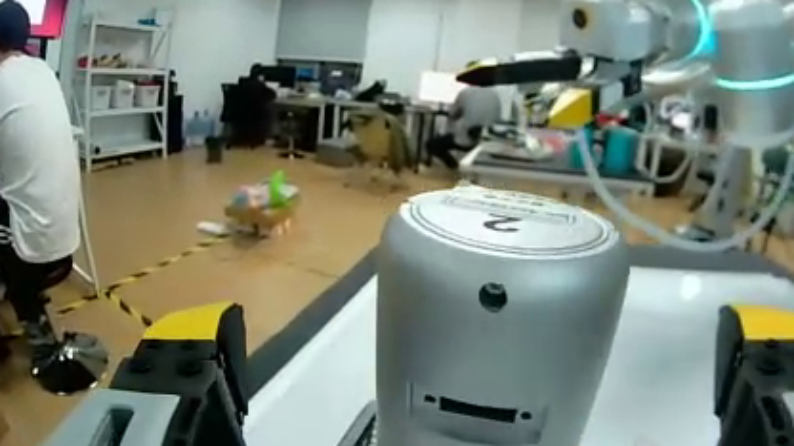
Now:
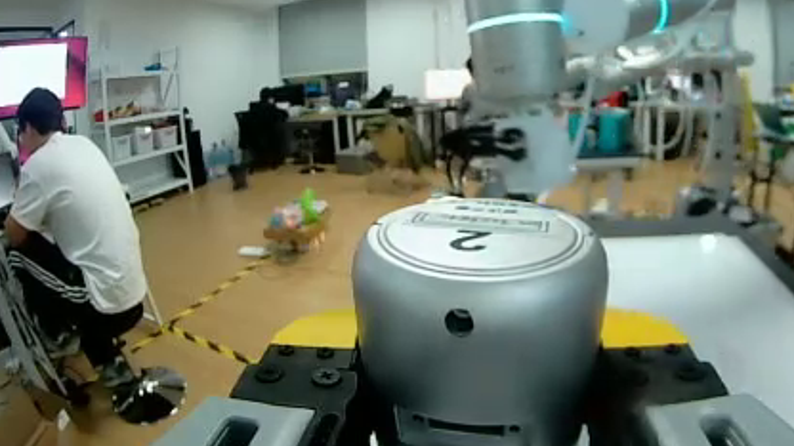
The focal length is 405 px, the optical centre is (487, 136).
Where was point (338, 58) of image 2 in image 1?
[336, 46]
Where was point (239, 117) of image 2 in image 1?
[226, 88]
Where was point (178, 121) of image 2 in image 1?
[162, 81]
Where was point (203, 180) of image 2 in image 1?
[178, 147]
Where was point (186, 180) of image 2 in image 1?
[160, 144]
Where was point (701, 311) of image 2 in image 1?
hidden
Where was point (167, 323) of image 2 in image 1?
[104, 287]
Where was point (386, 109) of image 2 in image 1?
[376, 104]
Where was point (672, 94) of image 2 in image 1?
[671, 130]
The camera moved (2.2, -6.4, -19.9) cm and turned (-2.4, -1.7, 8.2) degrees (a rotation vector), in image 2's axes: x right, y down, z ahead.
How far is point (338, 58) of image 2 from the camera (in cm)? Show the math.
In image 1: (336, 46)
Lens distortion: too large to triangulate
Depth ≈ 530.8 cm
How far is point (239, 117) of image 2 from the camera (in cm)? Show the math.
In image 1: (226, 88)
Lens distortion: too large to triangulate
Depth ≈ 478.1 cm
